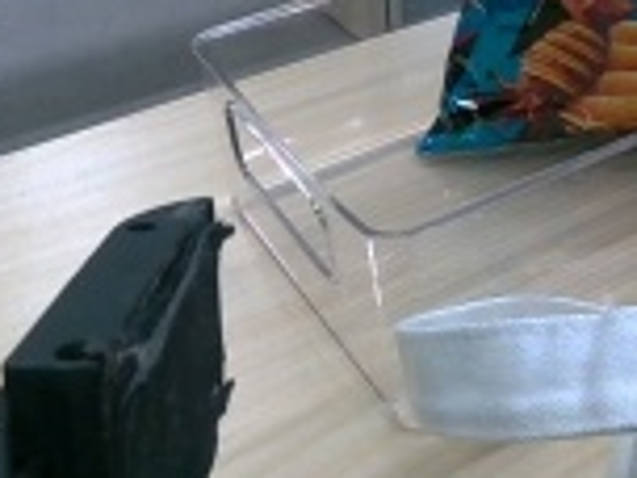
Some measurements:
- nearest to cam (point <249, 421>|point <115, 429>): point <115, 429>
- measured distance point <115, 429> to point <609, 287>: 27.1 cm
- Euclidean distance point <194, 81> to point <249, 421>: 162.7 cm
